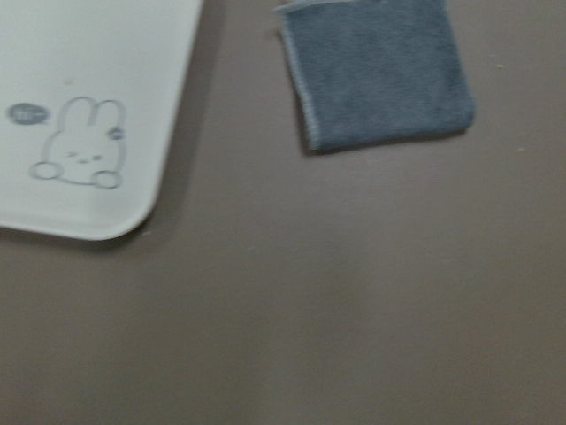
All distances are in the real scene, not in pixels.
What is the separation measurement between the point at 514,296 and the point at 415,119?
14.0 cm

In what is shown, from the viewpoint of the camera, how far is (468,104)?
0.29m

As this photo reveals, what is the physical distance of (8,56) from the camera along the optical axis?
296 millimetres

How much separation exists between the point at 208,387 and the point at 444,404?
0.499 feet

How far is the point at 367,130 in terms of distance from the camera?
286mm

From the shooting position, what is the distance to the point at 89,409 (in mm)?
254

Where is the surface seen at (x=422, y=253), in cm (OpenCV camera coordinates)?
(9.5, 2.9, 28.3)

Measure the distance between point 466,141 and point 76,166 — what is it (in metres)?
0.28

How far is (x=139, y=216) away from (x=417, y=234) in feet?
0.62

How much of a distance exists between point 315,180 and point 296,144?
0.03 meters

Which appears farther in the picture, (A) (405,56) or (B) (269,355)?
(A) (405,56)

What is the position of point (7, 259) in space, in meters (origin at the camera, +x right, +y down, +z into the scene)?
(-0.183, 0.032, 0.269)

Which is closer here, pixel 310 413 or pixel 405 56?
pixel 310 413

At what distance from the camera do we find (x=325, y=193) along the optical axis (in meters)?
0.29

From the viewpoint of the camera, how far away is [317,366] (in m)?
0.27

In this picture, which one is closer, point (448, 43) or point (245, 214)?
point (245, 214)

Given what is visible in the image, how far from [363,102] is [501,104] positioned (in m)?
0.11

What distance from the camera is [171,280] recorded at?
27.2 cm

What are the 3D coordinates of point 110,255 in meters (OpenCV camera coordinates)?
(-0.116, 0.029, 0.273)

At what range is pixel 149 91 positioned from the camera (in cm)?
29.5

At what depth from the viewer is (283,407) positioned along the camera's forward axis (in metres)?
0.26
